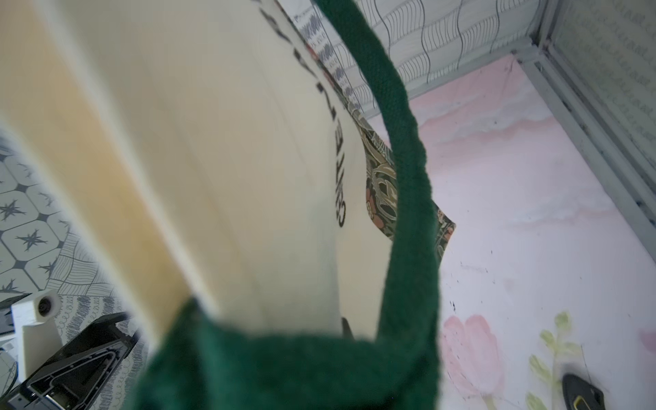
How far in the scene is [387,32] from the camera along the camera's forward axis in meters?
0.46

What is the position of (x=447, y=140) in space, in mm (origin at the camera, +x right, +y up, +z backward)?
(256, 116, -478)

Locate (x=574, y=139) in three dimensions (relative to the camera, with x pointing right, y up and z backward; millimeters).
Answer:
(415, 95, -381)

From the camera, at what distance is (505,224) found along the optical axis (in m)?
0.38

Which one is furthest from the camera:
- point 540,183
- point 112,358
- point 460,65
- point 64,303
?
point 64,303

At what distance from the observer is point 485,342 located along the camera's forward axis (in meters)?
0.34

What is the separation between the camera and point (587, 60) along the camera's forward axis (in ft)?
1.36

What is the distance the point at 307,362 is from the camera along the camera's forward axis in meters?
0.06

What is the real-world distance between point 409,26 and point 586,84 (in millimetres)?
339

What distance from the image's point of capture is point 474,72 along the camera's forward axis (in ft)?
1.64

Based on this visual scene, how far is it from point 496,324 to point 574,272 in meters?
0.13

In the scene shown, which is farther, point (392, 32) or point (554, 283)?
point (392, 32)

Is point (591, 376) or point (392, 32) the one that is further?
point (392, 32)

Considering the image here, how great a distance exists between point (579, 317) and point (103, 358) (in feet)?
1.98

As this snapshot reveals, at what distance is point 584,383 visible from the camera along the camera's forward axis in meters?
0.28

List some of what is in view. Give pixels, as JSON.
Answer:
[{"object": "green handle", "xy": [408, 212]}]

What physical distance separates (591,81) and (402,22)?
35.7 cm

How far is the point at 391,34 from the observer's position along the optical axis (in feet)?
1.51
